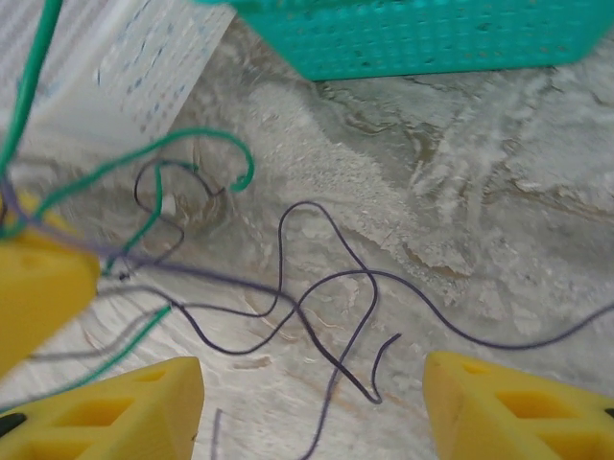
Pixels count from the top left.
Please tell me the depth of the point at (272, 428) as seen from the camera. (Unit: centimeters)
20.2 cm
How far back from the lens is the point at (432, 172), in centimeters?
23.0 cm
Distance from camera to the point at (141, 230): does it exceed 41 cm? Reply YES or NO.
NO
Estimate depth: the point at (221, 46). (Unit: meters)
0.357 m
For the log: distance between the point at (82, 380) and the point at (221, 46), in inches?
12.1 in
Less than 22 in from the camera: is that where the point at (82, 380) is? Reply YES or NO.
YES
